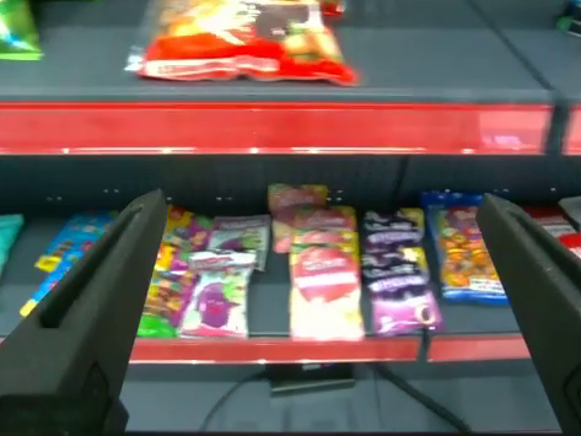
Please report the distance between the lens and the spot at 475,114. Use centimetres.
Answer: ~32.2 cm
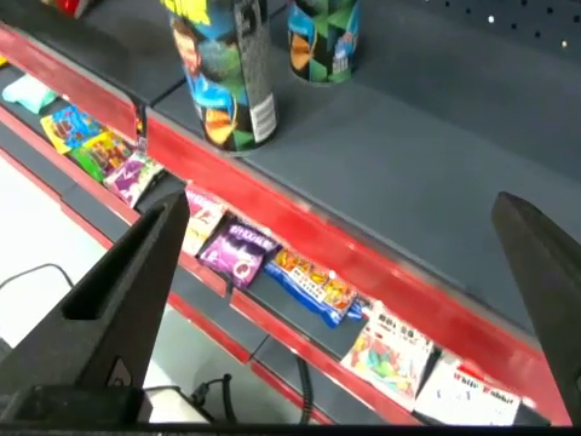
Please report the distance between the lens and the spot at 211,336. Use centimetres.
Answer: ~109.9 cm
